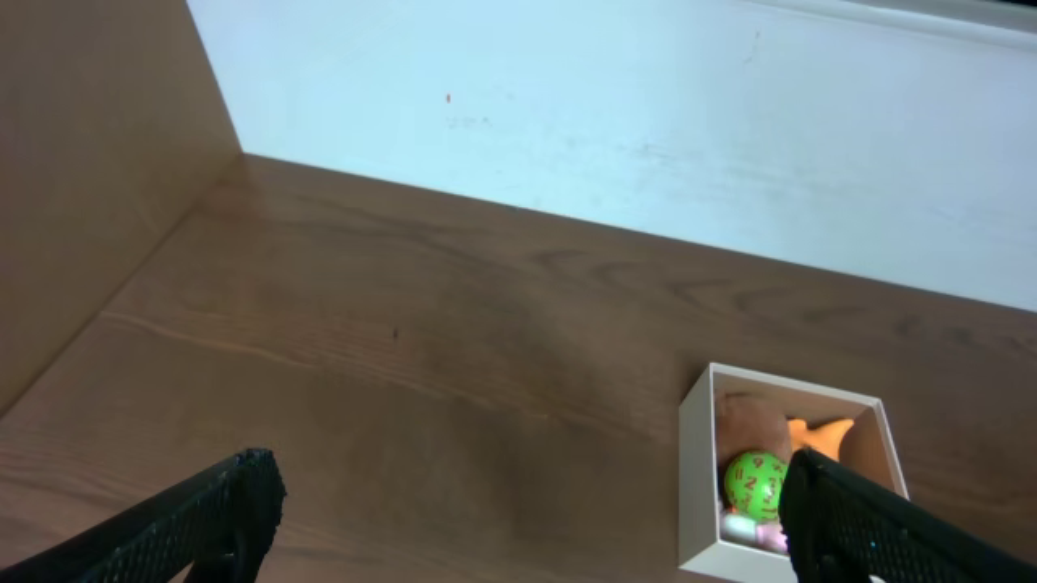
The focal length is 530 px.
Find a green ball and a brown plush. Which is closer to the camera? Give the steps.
Green ball: pixel (754, 478), depth ≈ 48.7 cm
Brown plush: pixel (751, 418), depth ≈ 54.7 cm
Comparison: 48.7 < 54.7
Closer: green ball
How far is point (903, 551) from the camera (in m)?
0.067
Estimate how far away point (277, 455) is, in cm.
55.8
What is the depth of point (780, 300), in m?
0.772
